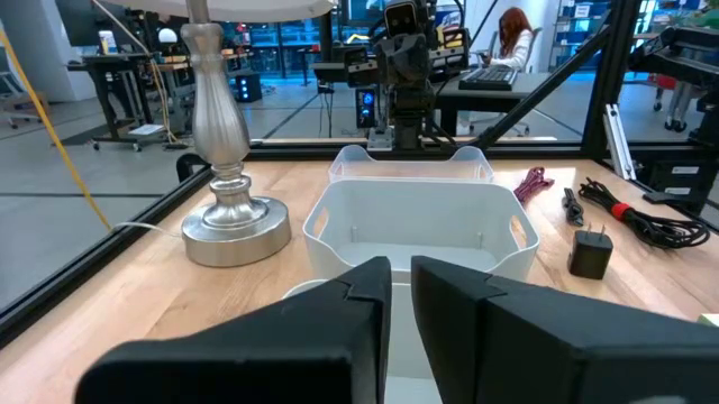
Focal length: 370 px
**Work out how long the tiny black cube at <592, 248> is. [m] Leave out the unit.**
0.048

